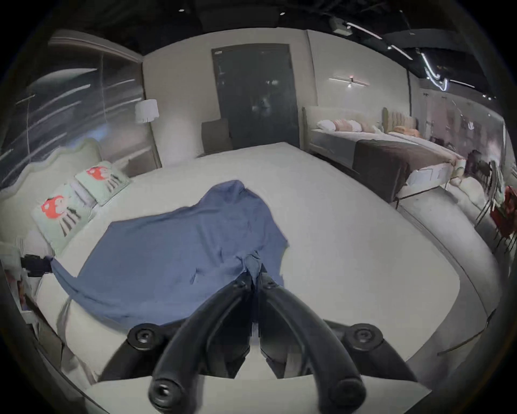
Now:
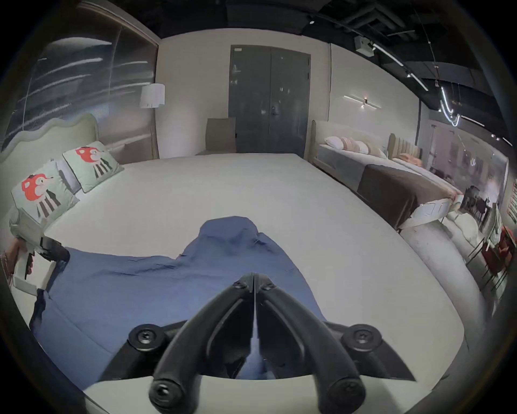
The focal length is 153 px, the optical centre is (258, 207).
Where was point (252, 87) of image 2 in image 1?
[238, 86]
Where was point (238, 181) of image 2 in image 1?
[231, 171]
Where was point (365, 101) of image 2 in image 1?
[351, 80]
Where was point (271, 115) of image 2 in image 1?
[262, 109]
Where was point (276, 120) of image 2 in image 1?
[267, 113]
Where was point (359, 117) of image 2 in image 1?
[348, 96]
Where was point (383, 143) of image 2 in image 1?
[376, 119]
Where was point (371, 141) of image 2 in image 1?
[364, 119]
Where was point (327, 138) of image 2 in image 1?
[319, 123]
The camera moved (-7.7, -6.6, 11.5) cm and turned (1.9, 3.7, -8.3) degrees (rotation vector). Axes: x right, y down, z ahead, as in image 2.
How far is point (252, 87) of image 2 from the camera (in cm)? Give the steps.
Match in image 1: (238, 86)
Lens distortion: too large to triangulate
Estimated depth ≈ 211.7 cm
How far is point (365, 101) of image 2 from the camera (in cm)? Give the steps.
Match in image 1: (351, 80)
Lens distortion: too large to triangulate
Estimated depth ≈ 225.7 cm
